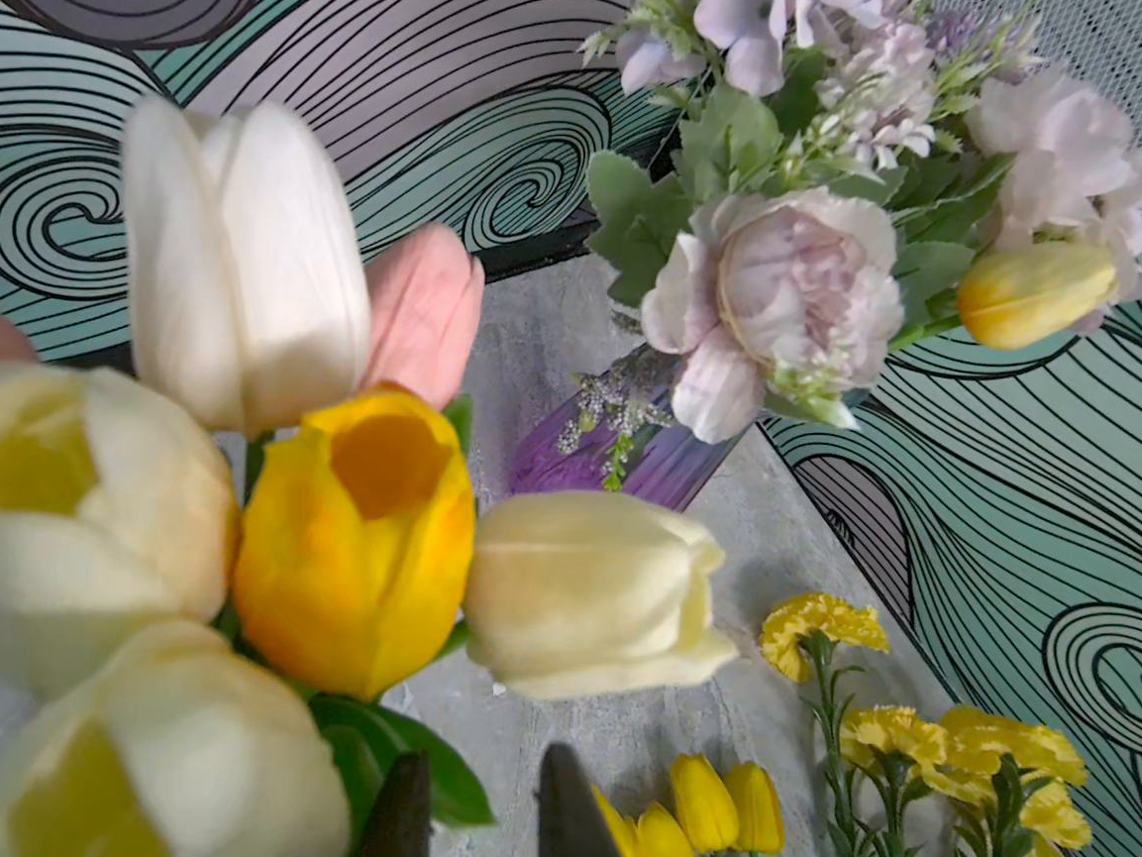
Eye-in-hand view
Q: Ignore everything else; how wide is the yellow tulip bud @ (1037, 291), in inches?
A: Just about 1.2 in.
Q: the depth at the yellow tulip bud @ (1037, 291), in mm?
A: I'd say 232 mm.
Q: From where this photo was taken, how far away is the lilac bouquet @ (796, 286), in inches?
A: The camera is 6.6 in from the lilac bouquet @ (796, 286).
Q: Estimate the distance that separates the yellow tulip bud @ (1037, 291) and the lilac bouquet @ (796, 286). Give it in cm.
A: They're about 13.2 cm apart.
